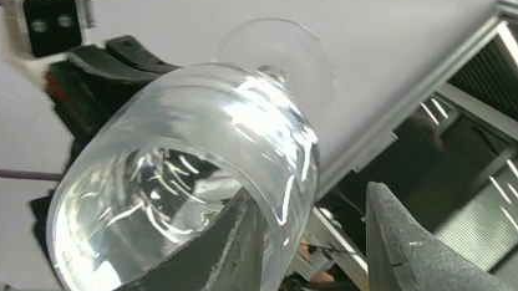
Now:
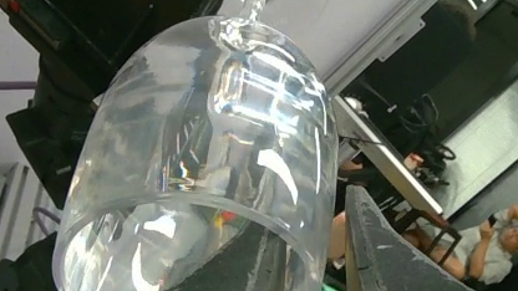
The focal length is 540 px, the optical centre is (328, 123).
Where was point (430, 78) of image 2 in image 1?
[402, 189]
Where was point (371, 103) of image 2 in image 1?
[345, 214]
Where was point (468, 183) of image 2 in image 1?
out of view
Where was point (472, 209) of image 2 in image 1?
out of view
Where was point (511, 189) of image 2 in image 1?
out of view
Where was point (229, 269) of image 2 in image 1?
on the gripper
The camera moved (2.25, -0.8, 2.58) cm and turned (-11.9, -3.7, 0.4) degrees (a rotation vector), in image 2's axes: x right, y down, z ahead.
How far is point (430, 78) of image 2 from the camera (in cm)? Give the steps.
Match in image 1: (402, 189)
Lens distortion: small
With the camera's turn undone = (402, 189) rotated by (11.9, 3.7, -0.4) degrees = (438, 76)
Shift in x = 438 - 430 = 8 px, too small to triangulate
Estimated depth ≈ 110.4 cm
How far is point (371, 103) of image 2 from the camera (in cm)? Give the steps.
Match in image 1: (345, 214)
Lens distortion: small
With the camera's turn undone = (345, 214) rotated by (11.9, 3.7, -0.4) degrees = (380, 101)
Shift in x = 380 - 371 = 9 px, too small to triangulate
Estimated depth ≈ 114.0 cm
